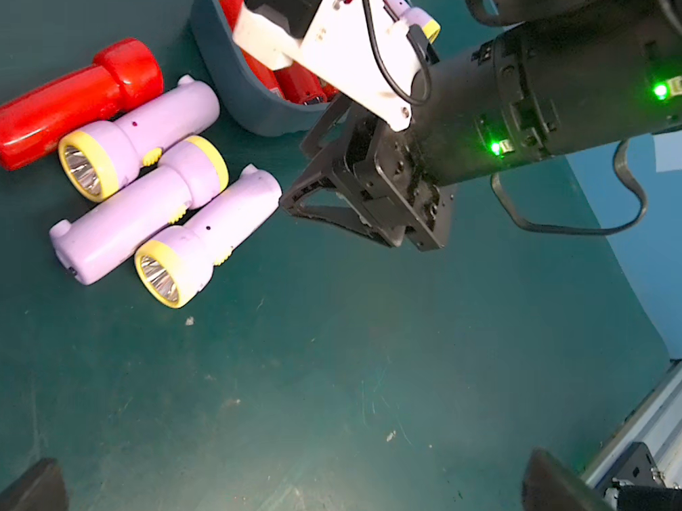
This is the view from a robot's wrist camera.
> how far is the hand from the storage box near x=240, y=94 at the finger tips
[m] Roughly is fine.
0.30 metres
